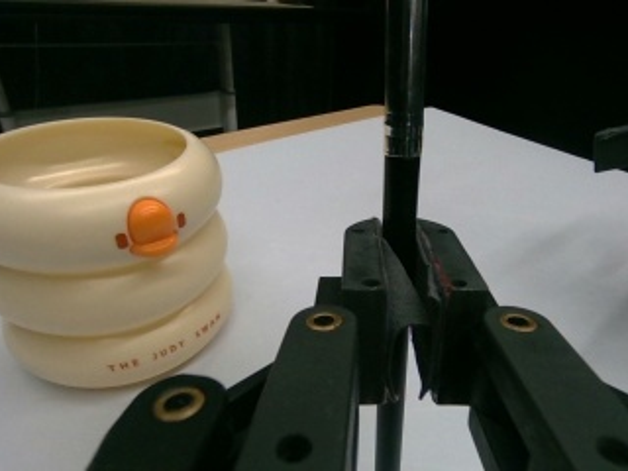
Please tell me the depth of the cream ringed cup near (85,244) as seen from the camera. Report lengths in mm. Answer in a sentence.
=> The camera is separated from the cream ringed cup near (85,244) by 155 mm.
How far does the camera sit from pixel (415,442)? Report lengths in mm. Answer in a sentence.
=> The depth at pixel (415,442) is 182 mm.
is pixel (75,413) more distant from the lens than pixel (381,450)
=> Yes.
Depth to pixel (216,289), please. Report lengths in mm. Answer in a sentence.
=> The z-distance from the camera to pixel (216,289) is 217 mm.
